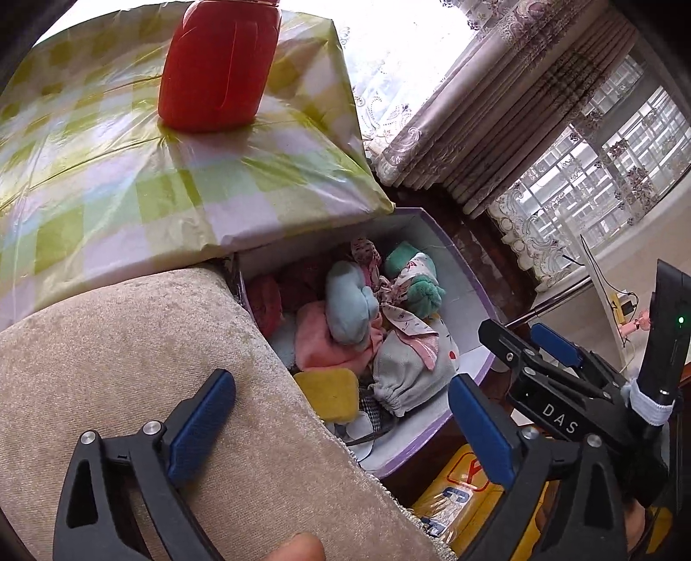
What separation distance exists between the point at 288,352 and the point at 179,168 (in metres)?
0.222

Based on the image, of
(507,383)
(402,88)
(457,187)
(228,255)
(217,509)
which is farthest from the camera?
(457,187)

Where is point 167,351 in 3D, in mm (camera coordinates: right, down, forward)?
(-76, 24, 98)

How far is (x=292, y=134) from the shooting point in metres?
0.293

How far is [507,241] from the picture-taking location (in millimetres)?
1632

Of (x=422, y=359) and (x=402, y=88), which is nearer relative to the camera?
(x=422, y=359)

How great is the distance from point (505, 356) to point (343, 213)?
0.653ft

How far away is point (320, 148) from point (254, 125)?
0.093 meters

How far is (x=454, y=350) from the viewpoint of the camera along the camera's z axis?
366mm

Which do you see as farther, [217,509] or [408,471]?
[408,471]

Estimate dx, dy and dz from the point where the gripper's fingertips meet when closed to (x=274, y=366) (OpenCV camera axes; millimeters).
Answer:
(-36, 3, 10)

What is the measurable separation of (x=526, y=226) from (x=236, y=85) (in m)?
1.964

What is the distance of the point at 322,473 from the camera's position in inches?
4.17

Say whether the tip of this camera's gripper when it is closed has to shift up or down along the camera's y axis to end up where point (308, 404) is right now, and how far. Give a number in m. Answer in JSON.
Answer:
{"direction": "down", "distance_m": 0.027}

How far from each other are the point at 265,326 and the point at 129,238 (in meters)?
0.160

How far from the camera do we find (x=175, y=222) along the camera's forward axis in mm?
177

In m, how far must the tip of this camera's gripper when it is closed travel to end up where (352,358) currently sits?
0.153

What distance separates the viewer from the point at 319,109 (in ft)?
1.022

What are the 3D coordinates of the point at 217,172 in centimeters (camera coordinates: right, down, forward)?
(-11.9, -12.1, 21.7)

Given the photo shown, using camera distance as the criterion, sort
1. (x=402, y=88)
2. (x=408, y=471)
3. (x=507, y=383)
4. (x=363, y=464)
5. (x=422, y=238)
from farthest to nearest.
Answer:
1. (x=507, y=383)
2. (x=402, y=88)
3. (x=408, y=471)
4. (x=422, y=238)
5. (x=363, y=464)

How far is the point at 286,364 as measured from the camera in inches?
10.54

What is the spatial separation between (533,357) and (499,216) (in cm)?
197.3

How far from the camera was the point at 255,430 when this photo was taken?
10.0cm

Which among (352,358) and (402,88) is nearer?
(352,358)

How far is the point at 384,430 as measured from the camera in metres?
0.250

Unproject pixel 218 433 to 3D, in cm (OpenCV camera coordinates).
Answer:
(-4.8, 5.3, 8.6)

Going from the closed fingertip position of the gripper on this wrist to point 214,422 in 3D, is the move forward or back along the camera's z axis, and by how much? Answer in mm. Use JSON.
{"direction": "back", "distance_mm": 47}
